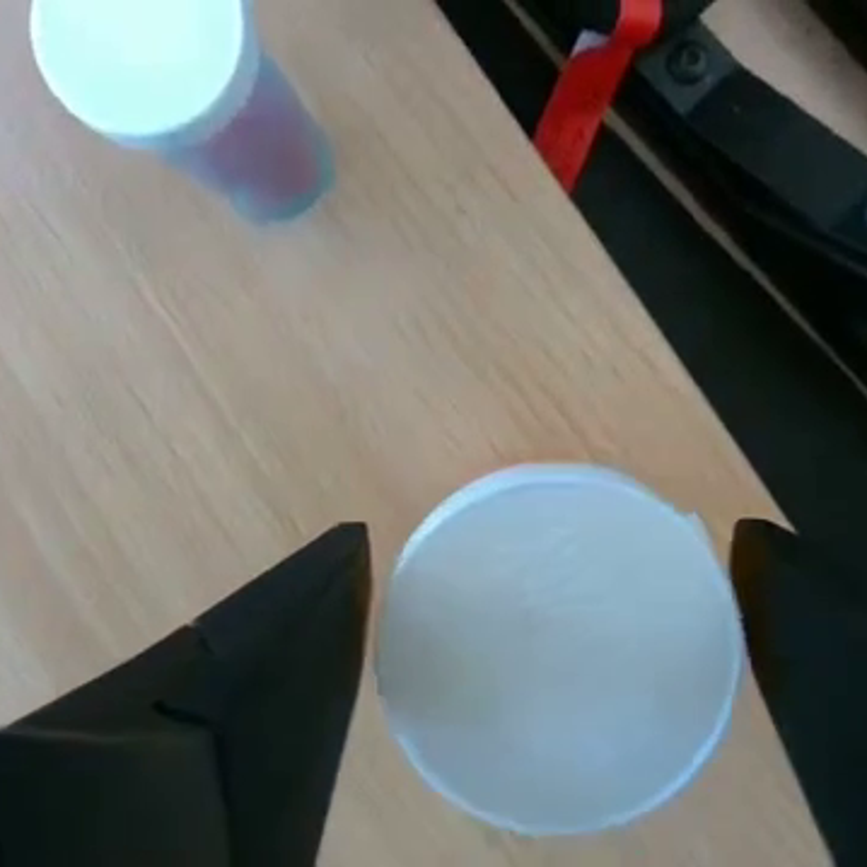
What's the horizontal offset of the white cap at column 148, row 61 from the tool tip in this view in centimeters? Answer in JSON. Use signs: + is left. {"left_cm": 5.3}
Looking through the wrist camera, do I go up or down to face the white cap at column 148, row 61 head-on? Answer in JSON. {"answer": "up"}
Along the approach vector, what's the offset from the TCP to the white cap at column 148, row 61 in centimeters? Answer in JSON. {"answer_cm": 1.0}
